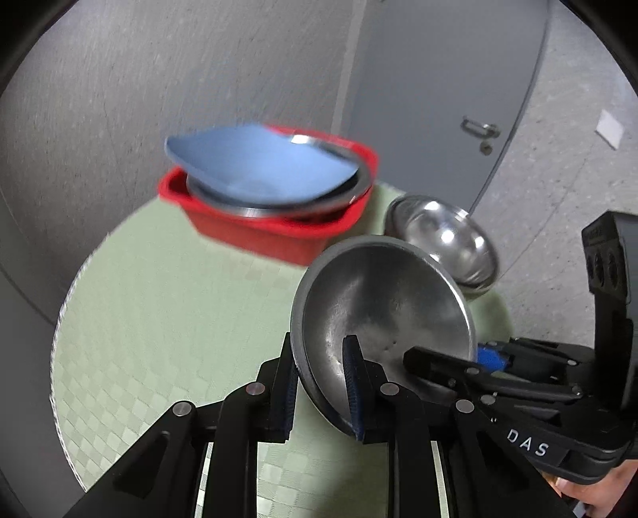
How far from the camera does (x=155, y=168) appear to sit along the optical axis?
2.529 feet

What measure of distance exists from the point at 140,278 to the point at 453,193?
95.3 centimetres

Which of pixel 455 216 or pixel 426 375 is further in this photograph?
pixel 455 216

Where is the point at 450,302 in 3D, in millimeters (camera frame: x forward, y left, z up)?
(157, -93, -18)

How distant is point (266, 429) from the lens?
0.211 feet

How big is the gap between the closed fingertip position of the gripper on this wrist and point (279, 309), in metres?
0.12

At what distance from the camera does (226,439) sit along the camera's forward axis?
0.171 feet

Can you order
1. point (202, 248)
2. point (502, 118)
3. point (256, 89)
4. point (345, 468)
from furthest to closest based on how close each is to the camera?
point (256, 89), point (502, 118), point (202, 248), point (345, 468)

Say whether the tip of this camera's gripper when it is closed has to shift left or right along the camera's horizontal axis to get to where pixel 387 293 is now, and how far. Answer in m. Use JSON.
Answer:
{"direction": "right", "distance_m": 0.048}

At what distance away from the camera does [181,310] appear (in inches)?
9.07

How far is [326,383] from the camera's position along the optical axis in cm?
12.7

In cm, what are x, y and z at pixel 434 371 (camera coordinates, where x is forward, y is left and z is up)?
(12.8, -6.9, -5.7)

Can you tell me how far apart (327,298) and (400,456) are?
10.9 centimetres

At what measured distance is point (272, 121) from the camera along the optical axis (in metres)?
0.91

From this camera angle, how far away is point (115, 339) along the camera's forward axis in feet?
0.64

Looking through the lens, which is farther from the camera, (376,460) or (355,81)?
(355,81)

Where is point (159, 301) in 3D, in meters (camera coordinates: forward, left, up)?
(0.231, 0.178, -0.028)

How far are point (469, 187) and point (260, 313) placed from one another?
84.2 centimetres

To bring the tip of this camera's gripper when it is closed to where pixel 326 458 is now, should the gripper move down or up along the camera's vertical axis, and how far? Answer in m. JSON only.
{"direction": "down", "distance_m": 0.117}

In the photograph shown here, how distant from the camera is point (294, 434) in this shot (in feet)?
0.58

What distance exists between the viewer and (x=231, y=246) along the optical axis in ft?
0.94

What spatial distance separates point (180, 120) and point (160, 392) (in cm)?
94.8

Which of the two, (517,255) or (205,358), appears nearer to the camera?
(205,358)

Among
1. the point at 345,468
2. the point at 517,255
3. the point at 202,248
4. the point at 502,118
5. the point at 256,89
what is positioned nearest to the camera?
the point at 345,468

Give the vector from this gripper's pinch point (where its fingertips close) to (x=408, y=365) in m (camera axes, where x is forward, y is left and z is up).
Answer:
(0.019, -0.060, -0.025)

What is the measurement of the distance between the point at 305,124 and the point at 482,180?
31.91 inches

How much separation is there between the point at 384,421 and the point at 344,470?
0.15 meters
